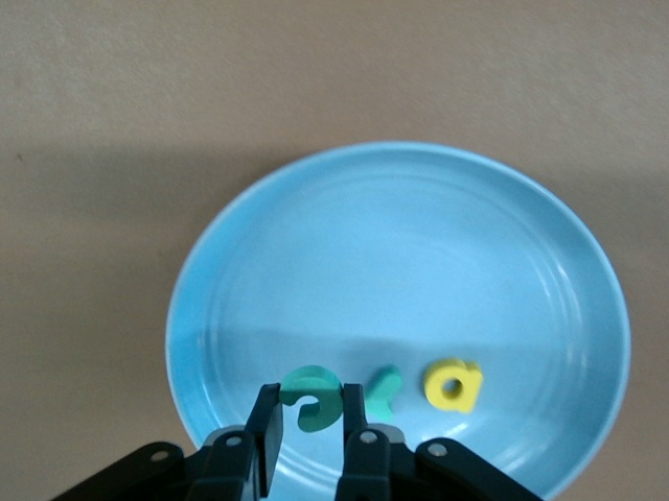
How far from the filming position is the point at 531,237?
0.169 m

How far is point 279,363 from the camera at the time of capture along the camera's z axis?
0.198 meters

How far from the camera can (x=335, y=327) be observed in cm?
19.2

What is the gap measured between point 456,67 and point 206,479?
0.164m

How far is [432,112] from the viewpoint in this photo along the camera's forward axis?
0.546ft

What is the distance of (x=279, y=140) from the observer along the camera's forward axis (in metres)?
0.173

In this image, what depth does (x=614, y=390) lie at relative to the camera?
0.564 ft

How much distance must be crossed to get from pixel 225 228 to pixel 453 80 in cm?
11.0

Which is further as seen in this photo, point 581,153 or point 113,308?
point 113,308

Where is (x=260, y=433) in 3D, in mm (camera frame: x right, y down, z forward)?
(-24, 55, 124)

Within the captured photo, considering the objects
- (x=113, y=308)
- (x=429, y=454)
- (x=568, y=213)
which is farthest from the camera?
(x=113, y=308)

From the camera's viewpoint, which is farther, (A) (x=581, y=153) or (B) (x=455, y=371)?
(B) (x=455, y=371)

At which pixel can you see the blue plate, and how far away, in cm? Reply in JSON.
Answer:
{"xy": [397, 229], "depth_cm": 17.6}

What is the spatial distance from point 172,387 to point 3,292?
10.4cm

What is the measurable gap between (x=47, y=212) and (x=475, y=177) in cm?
19.2

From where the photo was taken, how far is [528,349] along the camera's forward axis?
0.616ft

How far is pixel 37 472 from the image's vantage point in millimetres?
232

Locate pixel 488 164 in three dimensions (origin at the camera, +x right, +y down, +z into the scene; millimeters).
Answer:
(55, -33, 148)
